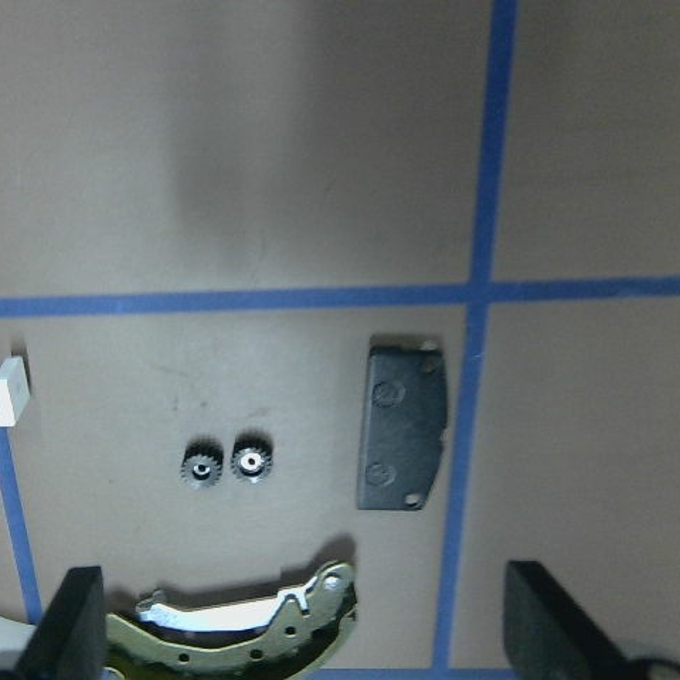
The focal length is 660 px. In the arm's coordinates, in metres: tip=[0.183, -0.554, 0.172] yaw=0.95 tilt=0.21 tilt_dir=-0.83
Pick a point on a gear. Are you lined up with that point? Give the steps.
Gear: pixel (203, 463)
Going straight down, the gripper lands at: (290, 352)
Error right in the image ≈ -0.045 m
Error up in the image ≈ -0.058 m
Image right, in the arm's axes = (cos(yaw), sin(yaw)) = (cos(0.95), sin(0.95)) = (0.582, 0.813)
Image up, in the arm's axes = (-sin(yaw), cos(yaw)) = (-0.813, 0.582)
Move = error right × image right + error up × image up = -0.045 × (0.582, 0.813) + (-0.058) × (-0.813, 0.582) = (0.021, -0.070) m
Target = tip + move = (0.183, -0.554) + (0.021, -0.070) = (0.204, -0.624) m
Length of the move = √(0.021² + (-0.070)²) = 0.073 m
Lined up (within 0.02 m)? 0.073 ≥ 0.02, so no
